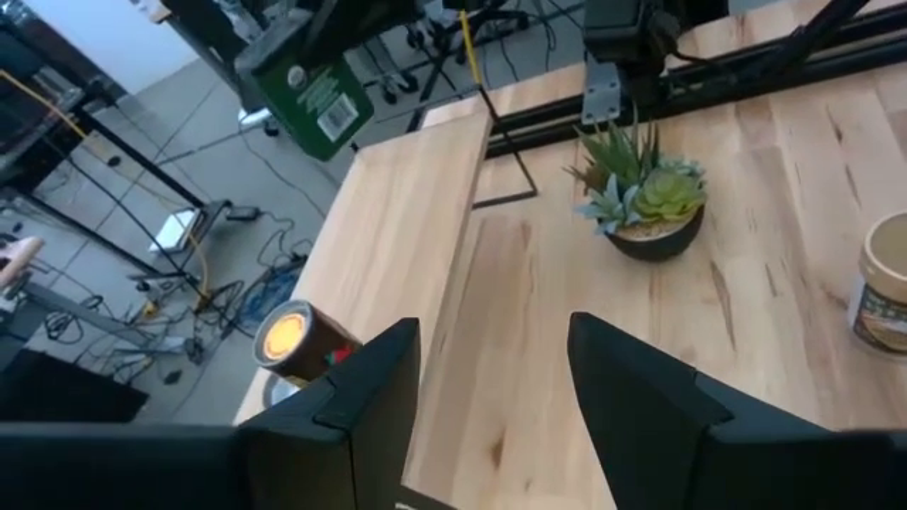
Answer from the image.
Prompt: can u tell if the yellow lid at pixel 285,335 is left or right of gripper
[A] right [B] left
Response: [B] left

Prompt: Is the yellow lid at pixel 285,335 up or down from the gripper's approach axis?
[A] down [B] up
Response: [A] down

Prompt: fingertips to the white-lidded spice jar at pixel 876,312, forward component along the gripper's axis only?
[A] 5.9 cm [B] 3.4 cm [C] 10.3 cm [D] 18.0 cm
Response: [D] 18.0 cm

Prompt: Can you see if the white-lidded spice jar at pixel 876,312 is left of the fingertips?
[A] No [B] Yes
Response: [A] No

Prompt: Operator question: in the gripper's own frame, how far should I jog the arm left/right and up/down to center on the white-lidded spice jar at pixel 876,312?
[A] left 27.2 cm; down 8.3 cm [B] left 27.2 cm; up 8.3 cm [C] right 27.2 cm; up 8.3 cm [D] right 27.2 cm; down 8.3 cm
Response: [D] right 27.2 cm; down 8.3 cm

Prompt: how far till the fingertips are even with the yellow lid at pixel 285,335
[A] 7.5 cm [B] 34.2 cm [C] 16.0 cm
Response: [C] 16.0 cm

